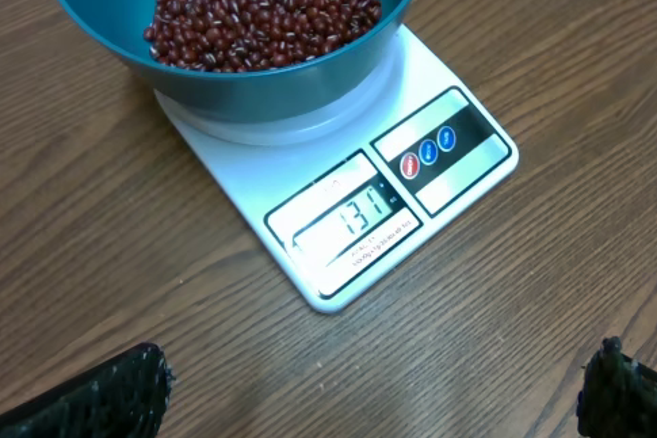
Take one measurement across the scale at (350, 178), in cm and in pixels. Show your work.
Real span ≈ 15.0 cm
Opposite edges: (239, 209), (437, 57)
Apparent span = √((437 - 239)² + (209 - 57)²) = 250 px
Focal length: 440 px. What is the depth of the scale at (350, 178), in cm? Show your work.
Distance = focal length × real span / apparent span = 440 × 15.0 / 250 = 26.4 cm
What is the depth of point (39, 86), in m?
0.273
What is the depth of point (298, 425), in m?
0.216
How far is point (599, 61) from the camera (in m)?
0.310
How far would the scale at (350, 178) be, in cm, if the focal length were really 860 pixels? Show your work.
Distance = focal length × real span / apparent span = 860 × 15.0 / 250 = 51.6 cm
